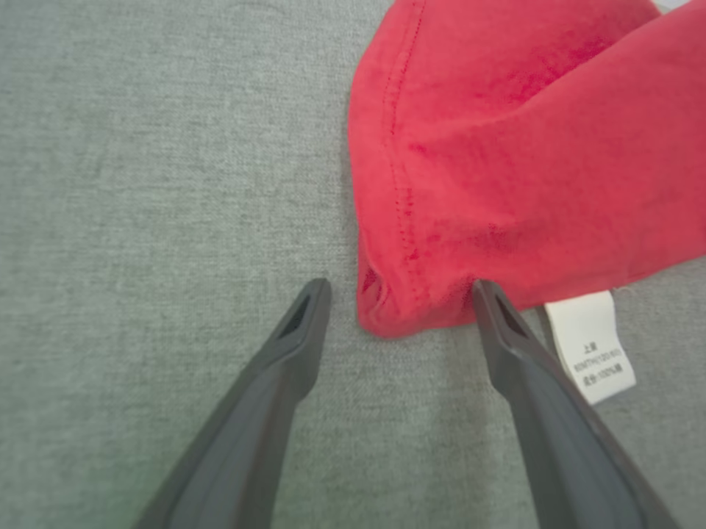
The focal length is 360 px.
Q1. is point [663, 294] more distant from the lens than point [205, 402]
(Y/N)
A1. Y

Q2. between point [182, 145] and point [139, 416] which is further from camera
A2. point [182, 145]

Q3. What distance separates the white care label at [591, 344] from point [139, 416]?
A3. roughly 120 mm

